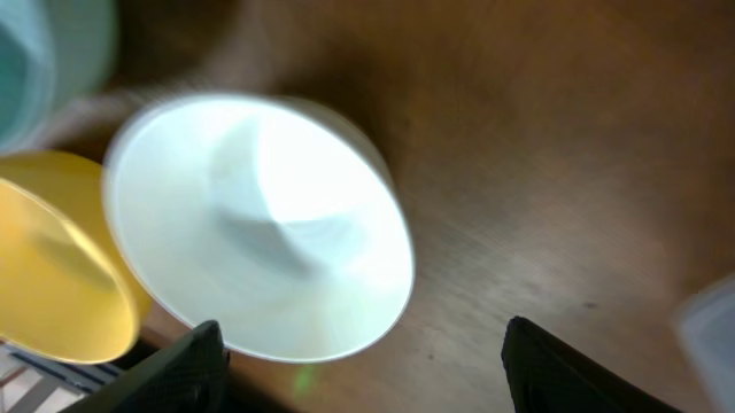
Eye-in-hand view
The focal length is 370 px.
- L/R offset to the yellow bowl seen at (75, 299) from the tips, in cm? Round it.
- left: 18 centimetres
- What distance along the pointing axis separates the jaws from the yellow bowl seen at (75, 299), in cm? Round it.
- around 11 centimetres
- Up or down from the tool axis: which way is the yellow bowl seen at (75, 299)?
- down
